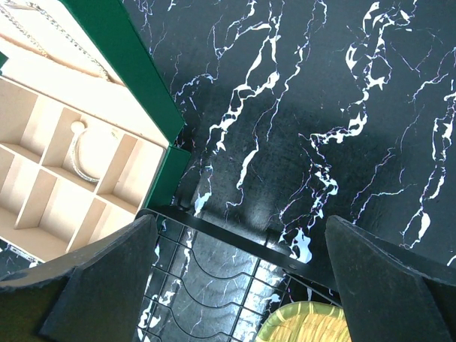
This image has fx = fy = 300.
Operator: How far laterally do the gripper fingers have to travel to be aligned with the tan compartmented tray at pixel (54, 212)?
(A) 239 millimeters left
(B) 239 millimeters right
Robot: (A) 239 millimeters left
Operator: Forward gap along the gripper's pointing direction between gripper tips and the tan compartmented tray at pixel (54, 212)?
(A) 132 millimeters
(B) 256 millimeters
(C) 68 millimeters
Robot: (A) 132 millimeters
